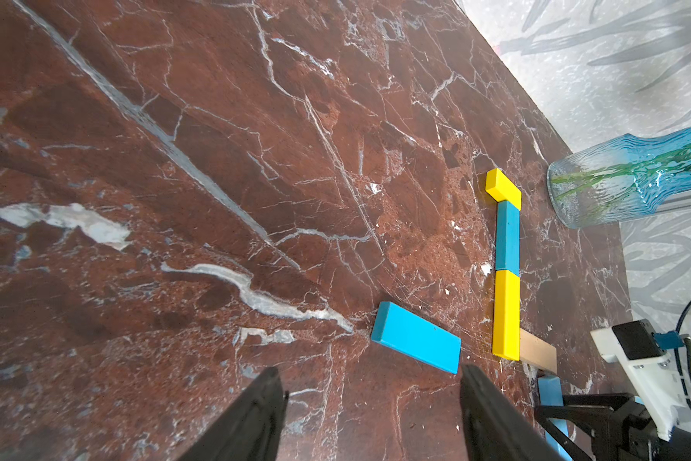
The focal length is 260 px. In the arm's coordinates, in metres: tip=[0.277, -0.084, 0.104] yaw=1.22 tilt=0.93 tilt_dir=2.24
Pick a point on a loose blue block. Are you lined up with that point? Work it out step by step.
Loose blue block: at (416, 348)
Where the gripper would land, going straight down: (287, 350)
Gap right in the picture ≈ 0.098 m
Gap up in the picture ≈ -0.003 m
Picture right, in the arm's axes = (cos(yaw), sin(yaw)) = (cos(1.22), sin(1.22)) = (0.344, 0.939)
Picture up, in the arm's axes = (-sin(yaw), cos(yaw)) = (-0.939, 0.344)
Move = gap right × picture right + gap up × picture up = 0.098 × (0.344, 0.939) + (-0.003) × (-0.939, 0.344) = (0.037, 0.091) m
Target = tip + move = (0.277, -0.084) + (0.037, 0.091) = (0.314, 0.007) m
Length of the move = √(0.037² + 0.091²) = 0.098 m
Lined up (within 0.02 m)? 0.098 ≥ 0.02, so no
